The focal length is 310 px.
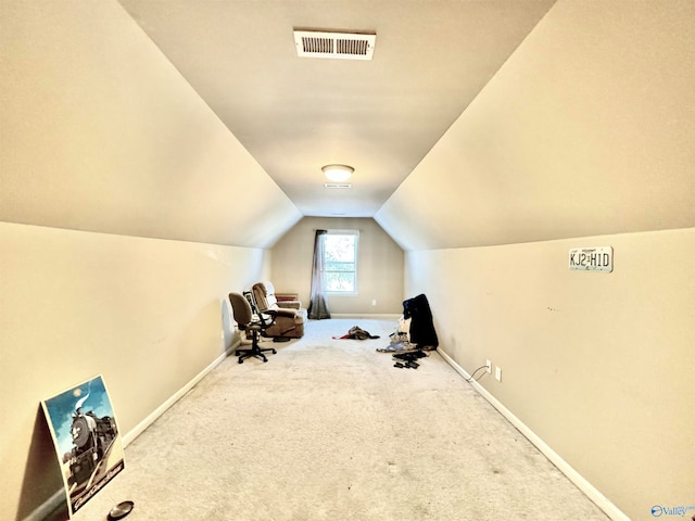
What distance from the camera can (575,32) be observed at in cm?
110

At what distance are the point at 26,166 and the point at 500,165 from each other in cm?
245

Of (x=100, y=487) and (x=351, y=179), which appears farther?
(x=351, y=179)

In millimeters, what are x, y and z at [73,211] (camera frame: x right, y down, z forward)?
(-1490, -268, 1675)

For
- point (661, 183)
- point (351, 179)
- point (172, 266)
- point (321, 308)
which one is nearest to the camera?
point (661, 183)

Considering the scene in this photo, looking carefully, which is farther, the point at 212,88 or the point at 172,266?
the point at 172,266

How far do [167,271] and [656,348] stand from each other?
336 centimetres

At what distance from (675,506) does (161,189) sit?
10.6 ft

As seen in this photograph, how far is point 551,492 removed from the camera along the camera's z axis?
1.79m

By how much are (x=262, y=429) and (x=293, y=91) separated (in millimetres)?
2447

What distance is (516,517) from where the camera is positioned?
1.62 meters

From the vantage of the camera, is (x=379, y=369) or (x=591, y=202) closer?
(x=591, y=202)

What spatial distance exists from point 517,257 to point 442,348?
222 centimetres

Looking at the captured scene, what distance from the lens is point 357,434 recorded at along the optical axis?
94.1 inches

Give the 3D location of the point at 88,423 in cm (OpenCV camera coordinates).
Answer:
(-149, 94, 177)

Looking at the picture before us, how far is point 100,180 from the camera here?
1.66m

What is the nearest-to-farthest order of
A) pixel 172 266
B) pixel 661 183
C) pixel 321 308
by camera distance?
pixel 661 183 → pixel 172 266 → pixel 321 308

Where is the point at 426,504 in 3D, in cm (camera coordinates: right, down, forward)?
(44, 135, 171)

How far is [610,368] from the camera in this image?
166 centimetres

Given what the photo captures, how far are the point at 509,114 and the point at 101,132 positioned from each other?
6.69 ft

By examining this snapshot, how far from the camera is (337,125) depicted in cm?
223

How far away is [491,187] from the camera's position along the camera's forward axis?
2.27 meters

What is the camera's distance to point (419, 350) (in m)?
4.58
